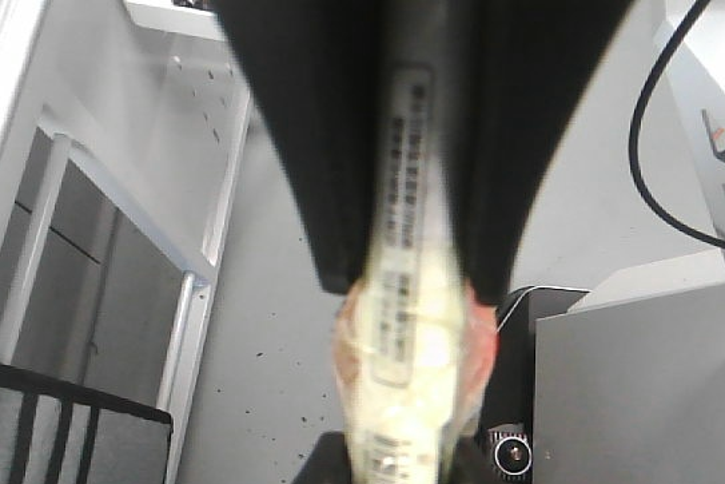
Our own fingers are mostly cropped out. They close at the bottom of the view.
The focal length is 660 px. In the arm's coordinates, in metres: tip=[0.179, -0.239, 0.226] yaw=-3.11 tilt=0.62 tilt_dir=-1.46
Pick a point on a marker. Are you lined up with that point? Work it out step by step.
Marker: pixel (403, 334)
Where the gripper would land if it went straight down: (393, 481)
Gap right in the image ≈ 0.002 m
Gap up in the image ≈ 0.019 m
Image right, in the arm's axes = (cos(yaw), sin(yaw)) = (cos(-3.11), sin(-3.11)) = (-1.000, -0.032)
Image up, in the arm's axes = (-sin(yaw), cos(yaw)) = (0.032, -1.000)
Move = gap right * image right + gap up * image up = 0.002 * (-1.000, -0.032) + 0.019 * (0.032, -1.000) = (-0.001, -0.019) m
Target = tip + move = (0.179, -0.239) + (-0.001, -0.019) = (0.178, -0.258) m
Length of the move = sqrt((-0.001)^2 + (-0.019)^2) = 0.019 m
Lined up (within 0.02 m)? 0.019 < 0.02, so yes
